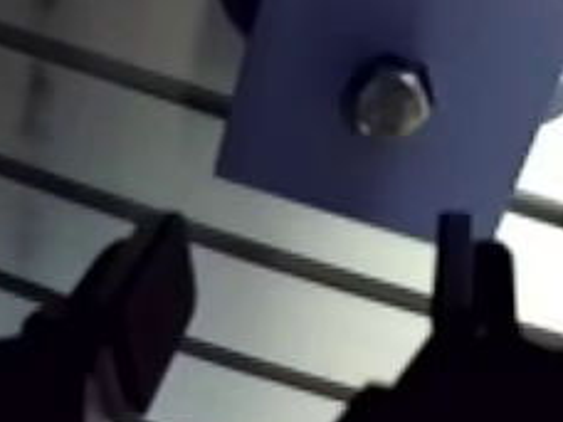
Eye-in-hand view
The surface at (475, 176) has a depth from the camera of 23.5 cm.
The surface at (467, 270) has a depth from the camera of 14.9 cm.
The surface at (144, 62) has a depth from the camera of 31.2 cm.
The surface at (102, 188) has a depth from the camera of 33.7 cm.
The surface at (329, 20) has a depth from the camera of 22.3 cm.
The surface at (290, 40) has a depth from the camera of 22.7 cm.
